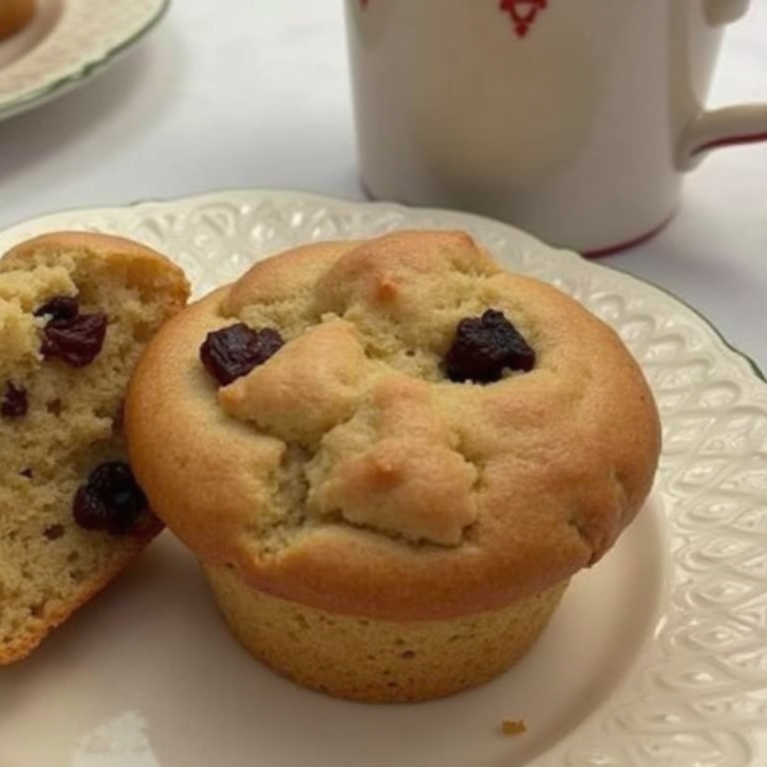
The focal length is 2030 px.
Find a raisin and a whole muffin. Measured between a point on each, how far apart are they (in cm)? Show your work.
Raisin: at (487, 350), depth ≈ 32.3 cm
Whole muffin: at (390, 459), depth ≈ 30.4 cm
Difference across the image ≈ 2.3 cm
Depth difference = 32.3 - 30.4 = 1.9 cm
Straight-line distance = √(difference across the image² + depth difference²) = √(2.3² + 1.9²) = 3.0 cm
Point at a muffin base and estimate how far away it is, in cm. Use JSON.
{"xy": [381, 644], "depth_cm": 31.6}
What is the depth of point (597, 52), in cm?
39.1
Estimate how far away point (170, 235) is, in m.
0.415
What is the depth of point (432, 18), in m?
0.392
